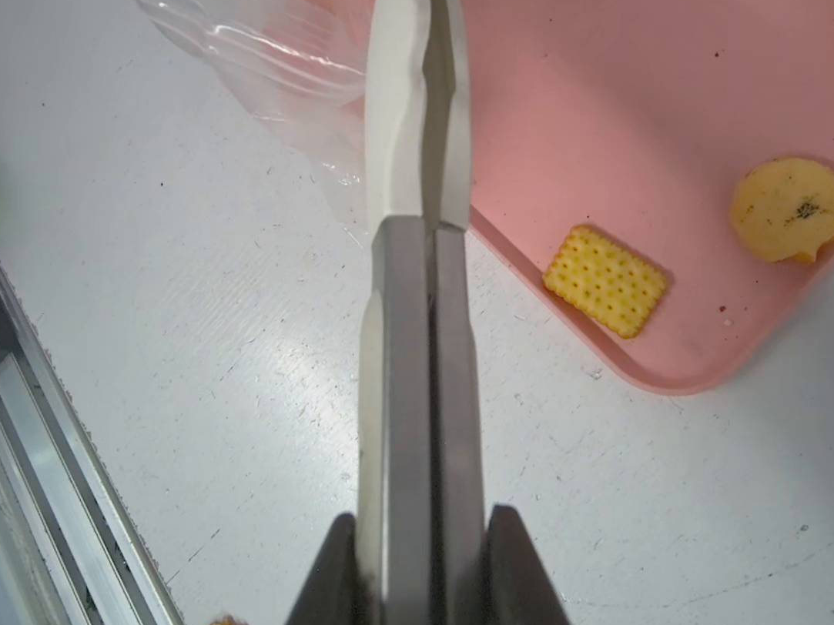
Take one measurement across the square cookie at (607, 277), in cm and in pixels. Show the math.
Physical size ~ 3.5 cm
Edges: (584, 313), (627, 247)
Size in pixels = sqrt((627 - 584)**2 + (313 - 247)**2) = 79 px
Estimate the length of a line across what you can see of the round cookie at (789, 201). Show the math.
Physical size ~ 4.1 cm
Edges: (789, 157), (791, 260)
Size in pixels = sqrt((791 - 789)**2 + (260 - 157)**2) = 103 px
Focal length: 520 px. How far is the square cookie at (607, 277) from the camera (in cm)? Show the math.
Depth = focal length * physical size / size in pixels = 520 * 3.5 / 79 = 23.0 cm
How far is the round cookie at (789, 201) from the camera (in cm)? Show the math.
Depth = focal length * physical size / size in pixels = 520 * 4.1 / 103 = 20.7 cm
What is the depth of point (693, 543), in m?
0.214
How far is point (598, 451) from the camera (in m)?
0.230
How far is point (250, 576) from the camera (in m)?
0.265
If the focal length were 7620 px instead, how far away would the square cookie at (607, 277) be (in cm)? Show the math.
Depth = focal length * physical size / size in pixels = 7620 * 3.5 / 79 = 337.6 cm
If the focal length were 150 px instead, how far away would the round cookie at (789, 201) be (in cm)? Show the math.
Depth = focal length * physical size / size in pixels = 150 * 4.1 / 103 = 6.0 cm
